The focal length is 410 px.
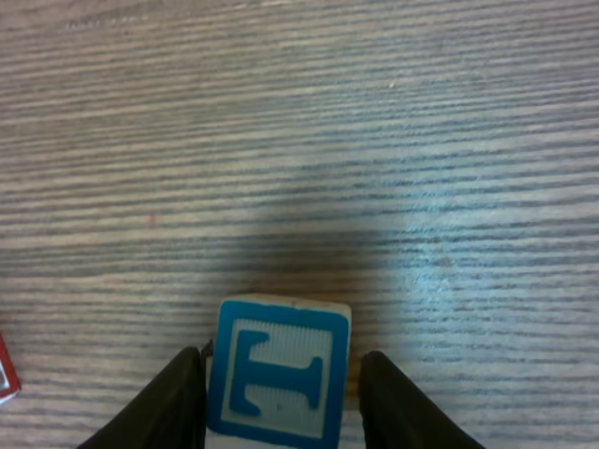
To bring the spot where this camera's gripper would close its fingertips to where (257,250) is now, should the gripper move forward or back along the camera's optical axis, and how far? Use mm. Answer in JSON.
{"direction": "forward", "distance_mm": 29}

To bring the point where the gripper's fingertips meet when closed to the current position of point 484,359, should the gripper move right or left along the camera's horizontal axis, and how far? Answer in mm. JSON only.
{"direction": "right", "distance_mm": 53}

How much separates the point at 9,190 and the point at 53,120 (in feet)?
0.093

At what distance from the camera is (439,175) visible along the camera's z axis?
4.76 inches

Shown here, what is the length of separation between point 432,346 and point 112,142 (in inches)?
4.71

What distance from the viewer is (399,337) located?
0.381 feet

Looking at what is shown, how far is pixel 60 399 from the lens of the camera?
125 millimetres

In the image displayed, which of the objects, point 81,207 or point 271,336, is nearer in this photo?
point 271,336

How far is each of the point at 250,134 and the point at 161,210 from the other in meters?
0.038

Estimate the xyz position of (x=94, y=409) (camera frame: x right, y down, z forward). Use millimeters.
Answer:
(-64, 57, 124)

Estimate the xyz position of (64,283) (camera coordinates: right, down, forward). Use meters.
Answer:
(-0.077, 0.019, 0.130)

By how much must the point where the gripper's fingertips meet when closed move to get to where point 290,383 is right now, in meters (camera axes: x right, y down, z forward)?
(0.000, 0.000, -0.008)

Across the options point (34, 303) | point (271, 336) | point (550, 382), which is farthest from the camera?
point (34, 303)

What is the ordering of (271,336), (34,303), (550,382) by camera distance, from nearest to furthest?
(271,336), (550,382), (34,303)

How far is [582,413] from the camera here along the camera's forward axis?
10.8 cm

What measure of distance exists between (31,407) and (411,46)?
16.6 centimetres

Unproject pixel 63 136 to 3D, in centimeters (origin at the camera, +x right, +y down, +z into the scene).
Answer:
(-8.2, -3.0, 13.8)

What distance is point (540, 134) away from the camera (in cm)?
11.9

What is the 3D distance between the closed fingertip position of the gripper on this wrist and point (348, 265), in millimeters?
38

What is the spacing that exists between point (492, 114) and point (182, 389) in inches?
4.42

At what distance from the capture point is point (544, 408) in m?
0.109

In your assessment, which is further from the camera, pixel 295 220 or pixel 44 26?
pixel 44 26

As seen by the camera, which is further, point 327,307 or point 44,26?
point 44,26

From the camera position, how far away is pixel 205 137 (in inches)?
5.17

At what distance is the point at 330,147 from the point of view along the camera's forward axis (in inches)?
4.96

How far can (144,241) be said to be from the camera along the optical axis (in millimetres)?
129

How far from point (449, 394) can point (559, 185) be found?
67 millimetres
